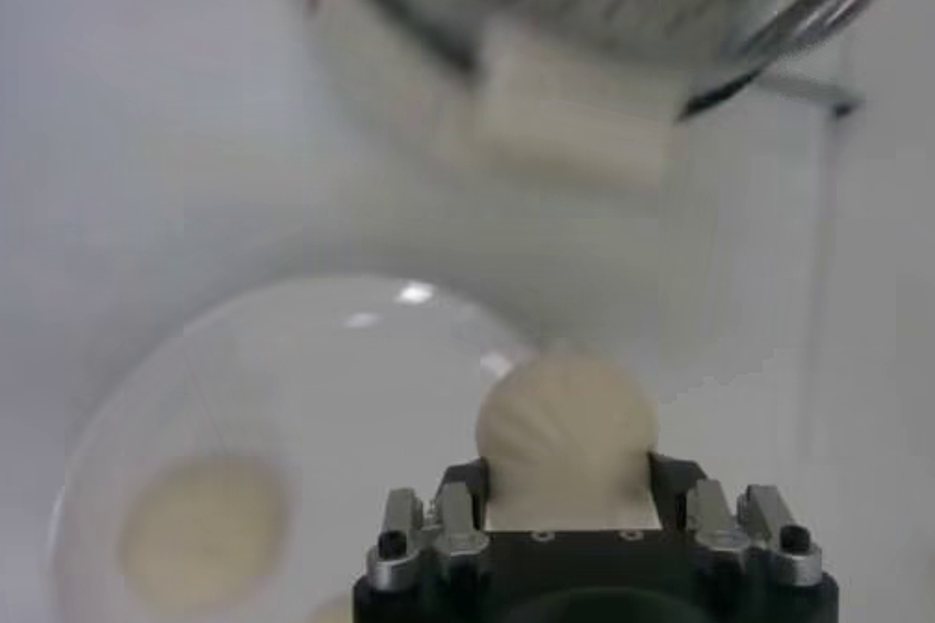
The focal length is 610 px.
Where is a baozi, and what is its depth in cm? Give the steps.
Pixel: (564, 432)
Endpoints: (477, 440), (655, 440)
Apparent size = 655 − 477 = 178 px
Real size ≈ 6.6 cm
Distance = focal length × real size ÷ apparent size = 610 × 6.6 ÷ 178 = 22.6 cm
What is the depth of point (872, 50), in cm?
51.2
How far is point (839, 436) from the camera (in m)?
0.48
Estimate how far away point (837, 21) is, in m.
0.26
